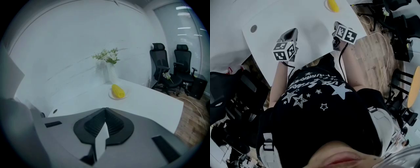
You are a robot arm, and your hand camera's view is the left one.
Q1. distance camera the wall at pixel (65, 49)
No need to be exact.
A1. approx. 36 cm

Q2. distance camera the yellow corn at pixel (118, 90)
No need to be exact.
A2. approx. 28 cm

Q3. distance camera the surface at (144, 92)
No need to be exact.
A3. approx. 25 cm

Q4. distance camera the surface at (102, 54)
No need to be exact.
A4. approx. 35 cm

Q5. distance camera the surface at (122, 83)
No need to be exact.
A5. approx. 46 cm

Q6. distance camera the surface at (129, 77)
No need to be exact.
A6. approx. 70 cm

